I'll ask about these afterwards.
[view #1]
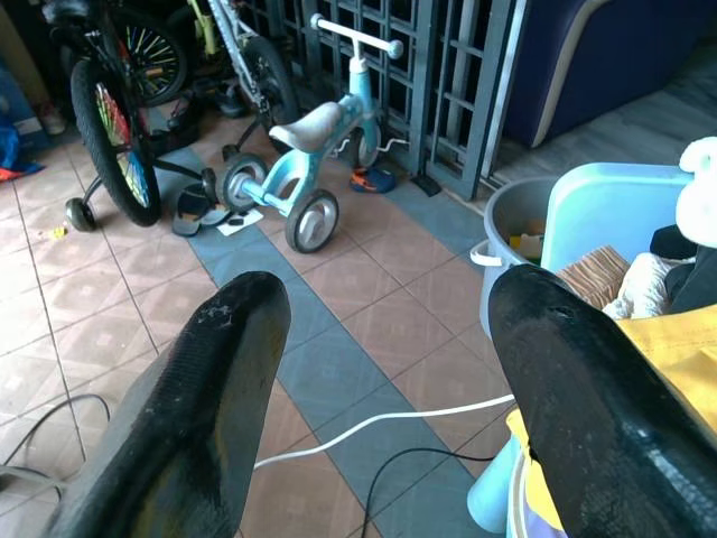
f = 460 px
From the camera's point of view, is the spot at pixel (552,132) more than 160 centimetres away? nope
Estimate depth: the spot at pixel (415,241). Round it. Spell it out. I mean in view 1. one hundred eight centimetres
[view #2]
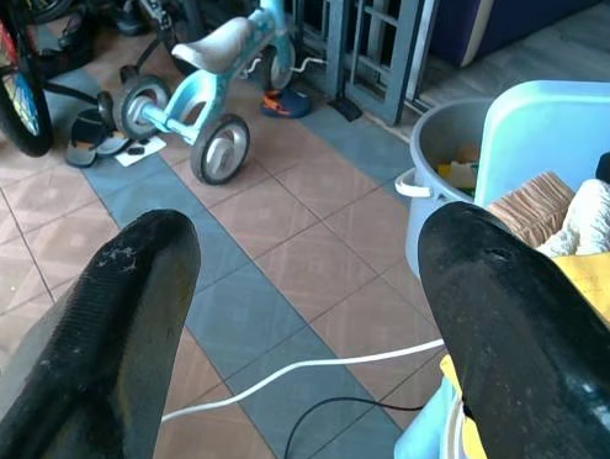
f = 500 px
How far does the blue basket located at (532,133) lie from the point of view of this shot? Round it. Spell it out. thirty-two centimetres
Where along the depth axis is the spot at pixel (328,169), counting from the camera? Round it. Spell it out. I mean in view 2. one hundred eight centimetres
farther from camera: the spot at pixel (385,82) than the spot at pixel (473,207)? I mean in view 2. yep
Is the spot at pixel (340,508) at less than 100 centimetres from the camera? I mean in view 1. yep
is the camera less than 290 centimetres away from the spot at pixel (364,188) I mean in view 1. yep
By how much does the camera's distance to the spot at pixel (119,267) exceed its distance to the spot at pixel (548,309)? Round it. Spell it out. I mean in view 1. ninety-eight centimetres
